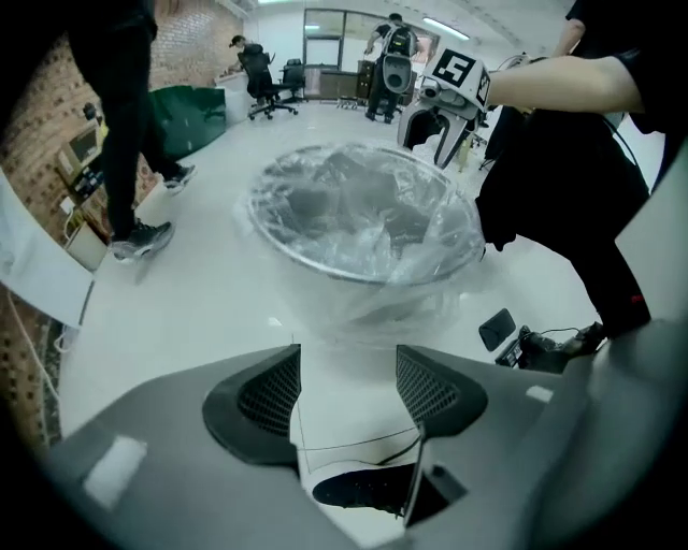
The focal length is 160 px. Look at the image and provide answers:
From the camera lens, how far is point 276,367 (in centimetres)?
6.2

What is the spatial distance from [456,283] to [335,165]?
1.579ft

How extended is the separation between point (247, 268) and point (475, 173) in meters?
1.771

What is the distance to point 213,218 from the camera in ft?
1.710

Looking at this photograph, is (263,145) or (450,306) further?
(263,145)

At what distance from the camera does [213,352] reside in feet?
0.981

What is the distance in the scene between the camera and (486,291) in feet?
1.490

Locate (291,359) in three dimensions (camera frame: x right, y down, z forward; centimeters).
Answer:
(-2.8, 4.6, 7.4)

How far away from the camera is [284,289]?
405 mm

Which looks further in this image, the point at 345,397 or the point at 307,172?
the point at 345,397

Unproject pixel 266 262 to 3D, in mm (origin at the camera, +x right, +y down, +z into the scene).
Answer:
(-236, -22, 441)

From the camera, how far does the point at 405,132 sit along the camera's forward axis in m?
0.224

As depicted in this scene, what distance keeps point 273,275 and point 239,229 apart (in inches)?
9.83

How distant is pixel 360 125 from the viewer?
1.427 metres

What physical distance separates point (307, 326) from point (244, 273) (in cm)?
24.0

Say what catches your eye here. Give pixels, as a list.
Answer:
- clear trash bag (363, 221)

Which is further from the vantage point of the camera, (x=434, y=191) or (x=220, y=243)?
(x=220, y=243)

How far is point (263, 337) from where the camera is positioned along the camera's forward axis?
33.8 centimetres
